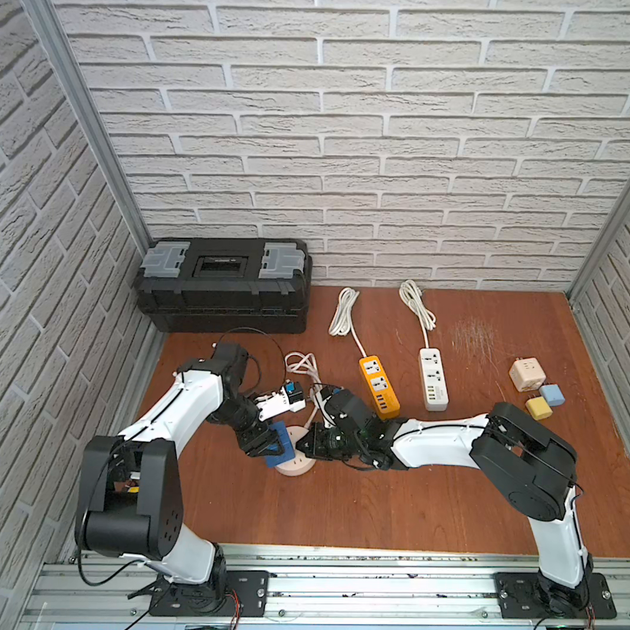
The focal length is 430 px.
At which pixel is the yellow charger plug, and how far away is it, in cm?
(538, 409), 97.6 cm
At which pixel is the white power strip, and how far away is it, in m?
(437, 398), 0.981 m
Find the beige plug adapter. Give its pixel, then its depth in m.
(527, 374), 0.997 m
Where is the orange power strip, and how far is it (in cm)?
(384, 396), 98.1 cm
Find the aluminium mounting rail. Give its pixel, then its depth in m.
(344, 603), 0.761 m
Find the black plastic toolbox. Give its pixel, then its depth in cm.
(239, 286), 100.6 cm
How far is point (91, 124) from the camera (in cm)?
87.5
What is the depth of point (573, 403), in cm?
101.2
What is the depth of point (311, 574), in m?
0.792
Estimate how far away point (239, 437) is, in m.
0.782
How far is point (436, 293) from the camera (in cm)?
123.7
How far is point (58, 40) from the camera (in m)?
0.763
